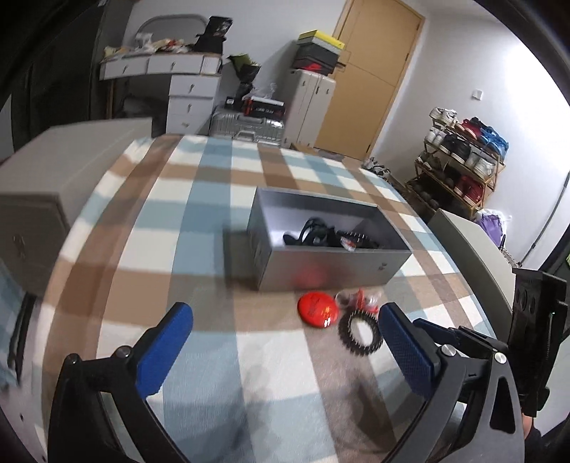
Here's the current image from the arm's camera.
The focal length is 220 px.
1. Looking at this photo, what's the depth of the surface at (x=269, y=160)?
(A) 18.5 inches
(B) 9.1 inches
(A) 18.5 inches
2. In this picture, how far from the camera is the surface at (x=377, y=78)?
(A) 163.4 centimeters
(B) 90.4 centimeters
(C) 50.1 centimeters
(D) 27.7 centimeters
(A) 163.4 centimeters
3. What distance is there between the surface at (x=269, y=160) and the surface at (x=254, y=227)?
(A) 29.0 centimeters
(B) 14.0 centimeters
(A) 29.0 centimeters
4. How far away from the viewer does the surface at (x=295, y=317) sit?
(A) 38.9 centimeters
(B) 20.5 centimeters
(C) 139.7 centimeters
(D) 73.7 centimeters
(B) 20.5 centimeters
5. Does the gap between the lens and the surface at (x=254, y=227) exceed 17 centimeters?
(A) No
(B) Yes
(B) Yes
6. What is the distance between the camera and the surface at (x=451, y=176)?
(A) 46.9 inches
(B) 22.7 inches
(A) 46.9 inches
